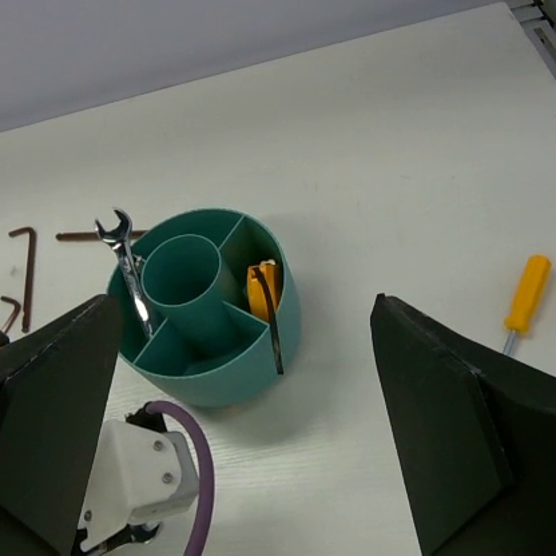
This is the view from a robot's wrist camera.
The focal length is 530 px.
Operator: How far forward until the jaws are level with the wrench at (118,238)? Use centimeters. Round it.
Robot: about 19 cm
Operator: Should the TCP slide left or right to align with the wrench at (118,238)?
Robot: left
